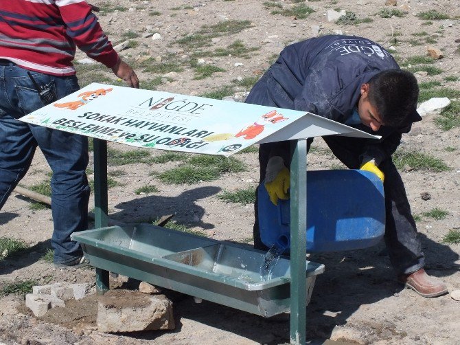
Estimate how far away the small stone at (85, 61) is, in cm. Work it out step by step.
Endpoints: (76, 61), (97, 62)
Real span ≈ 27.4 cm
Span in pixels = √((97 - 76)² + (62 - 61)²) = 21 px
Focal length ≈ 770 px
Distance = focal length × real span / span in pixels = 770 × 27.4 / 21 = 1004.7 cm
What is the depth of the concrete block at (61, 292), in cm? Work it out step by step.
Endpoints: (50, 292), (73, 292)
Real span ≈ 12.0 cm
Span in pixels = 73 - 50 = 23 px
Distance = focal length × real span / span in pixels = 770 × 12.0 / 23 = 401.7 cm
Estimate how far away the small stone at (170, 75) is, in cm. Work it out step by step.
Endpoints: (163, 74), (177, 78)
Real span ≈ 17.0 cm
Span in pixels = √((177 - 163)² + (78 - 74)²) = 15 px
Distance = focal length × real span / span in pixels = 770 × 17.0 / 15 = 872.7 cm
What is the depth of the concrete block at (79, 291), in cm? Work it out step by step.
Endpoints: (72, 287), (90, 287)
Real span ≈ 9.8 cm
Span in pixels = 90 - 72 = 18 px
Distance = focal length × real span / span in pixels = 770 × 9.8 / 18 = 419.2 cm
